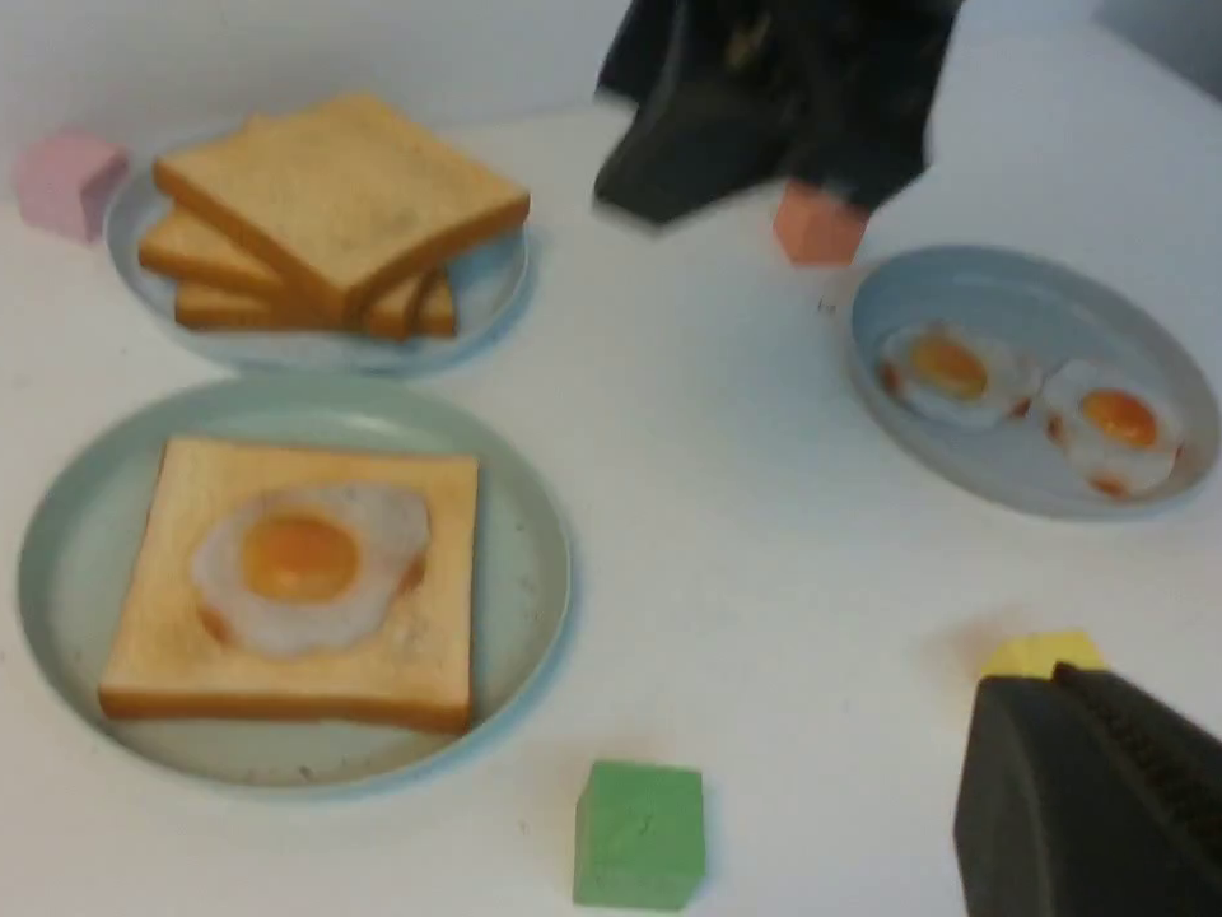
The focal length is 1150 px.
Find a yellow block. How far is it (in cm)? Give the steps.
Pixel: (1032, 653)
Edges: (986, 661), (1098, 650)
Size in pixels = sqrt((1098 - 986)**2 + (661 - 650)**2) = 113 px
True size ~ 4.0 cm
Depth = focal length * true size / size in pixels = 1150 * 4.0 / 113 = 40.7 cm
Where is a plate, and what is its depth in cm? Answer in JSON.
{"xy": [354, 412], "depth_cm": 48.4}
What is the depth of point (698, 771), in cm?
36.8
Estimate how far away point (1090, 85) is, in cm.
85.4
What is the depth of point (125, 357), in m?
0.497
